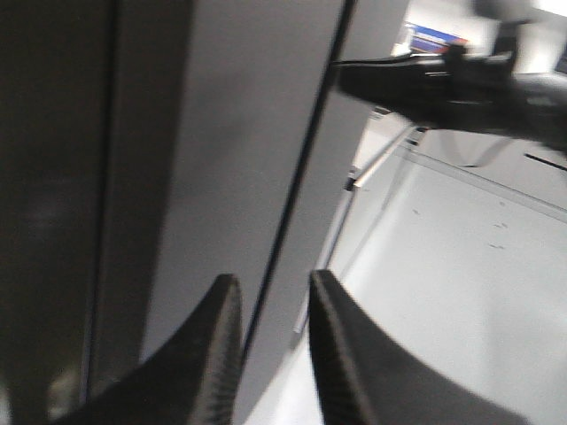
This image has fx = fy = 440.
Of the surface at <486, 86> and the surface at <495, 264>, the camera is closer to the surface at <486, 86>.
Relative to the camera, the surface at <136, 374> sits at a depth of 73 millimeters.
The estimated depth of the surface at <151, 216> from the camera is 445 millimeters.
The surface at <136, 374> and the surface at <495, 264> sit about 2787 millimeters from each other.
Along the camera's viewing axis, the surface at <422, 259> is 2407 millimeters out.
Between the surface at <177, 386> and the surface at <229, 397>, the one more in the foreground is the surface at <177, 386>.
